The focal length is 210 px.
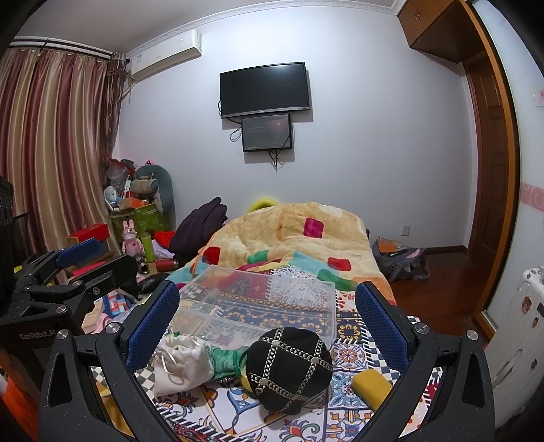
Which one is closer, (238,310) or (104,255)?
(238,310)

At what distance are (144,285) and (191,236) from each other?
0.35 m

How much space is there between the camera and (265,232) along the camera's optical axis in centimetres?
93.9

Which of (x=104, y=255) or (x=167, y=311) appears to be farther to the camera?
(x=104, y=255)

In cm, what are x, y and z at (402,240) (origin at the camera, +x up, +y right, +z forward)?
(-14.0, 127.2, 166.9)

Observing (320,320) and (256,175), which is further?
(256,175)

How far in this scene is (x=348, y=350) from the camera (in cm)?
28.2

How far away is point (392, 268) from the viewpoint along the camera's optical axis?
1.34 meters

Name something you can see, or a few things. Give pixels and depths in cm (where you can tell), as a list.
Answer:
- storage box [258, 302]: 43.6 cm
- chain-trimmed hat [289, 368]
- drawstring pouch [182, 364]: 18.3 cm
- quilt [299, 238]: 86.3 cm
- patterned cloth [350, 356]: 26.9 cm
- sponge [371, 383]: 18.8 cm

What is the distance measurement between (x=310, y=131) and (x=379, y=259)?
1141 millimetres

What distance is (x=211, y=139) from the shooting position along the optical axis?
1.71 meters

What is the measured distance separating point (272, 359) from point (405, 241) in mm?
1977

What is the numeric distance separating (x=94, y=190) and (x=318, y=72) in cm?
223.2

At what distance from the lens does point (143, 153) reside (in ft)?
6.09

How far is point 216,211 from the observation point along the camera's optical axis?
1174 millimetres

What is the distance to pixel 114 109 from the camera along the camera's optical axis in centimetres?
159.9

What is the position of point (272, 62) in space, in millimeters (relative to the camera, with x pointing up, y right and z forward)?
(1401, 56, 1401)

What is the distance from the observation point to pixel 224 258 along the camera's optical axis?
0.86 metres
